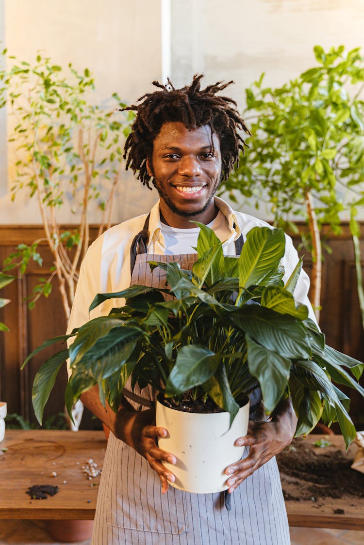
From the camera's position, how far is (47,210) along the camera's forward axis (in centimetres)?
286

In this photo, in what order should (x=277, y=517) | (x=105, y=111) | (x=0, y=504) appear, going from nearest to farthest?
(x=277, y=517) → (x=0, y=504) → (x=105, y=111)

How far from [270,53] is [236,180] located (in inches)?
30.5

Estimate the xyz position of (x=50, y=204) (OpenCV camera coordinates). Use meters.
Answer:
(-0.64, -0.33, 2.48)

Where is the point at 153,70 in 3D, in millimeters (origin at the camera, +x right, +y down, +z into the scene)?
(-147, -1046, 2639)

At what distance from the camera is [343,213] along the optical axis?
2.81 meters

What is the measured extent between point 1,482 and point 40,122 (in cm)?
176

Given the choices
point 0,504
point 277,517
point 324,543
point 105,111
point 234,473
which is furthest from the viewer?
point 105,111

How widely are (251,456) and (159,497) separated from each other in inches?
10.7

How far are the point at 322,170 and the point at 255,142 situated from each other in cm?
45

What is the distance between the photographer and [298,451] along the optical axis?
2082mm

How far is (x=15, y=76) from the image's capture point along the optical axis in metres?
2.70

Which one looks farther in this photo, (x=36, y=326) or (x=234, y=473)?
(x=36, y=326)

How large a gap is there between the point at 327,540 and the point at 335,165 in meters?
1.77

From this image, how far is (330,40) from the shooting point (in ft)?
8.97

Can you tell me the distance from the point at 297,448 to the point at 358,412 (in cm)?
98

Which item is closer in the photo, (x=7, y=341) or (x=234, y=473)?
(x=234, y=473)

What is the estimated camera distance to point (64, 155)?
2.77m

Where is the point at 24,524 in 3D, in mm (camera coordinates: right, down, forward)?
(-731, 1178, 2373)

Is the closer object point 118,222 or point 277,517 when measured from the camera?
point 277,517

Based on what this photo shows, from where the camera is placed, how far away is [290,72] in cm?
279

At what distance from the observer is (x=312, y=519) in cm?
164

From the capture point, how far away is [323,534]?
7.64 ft
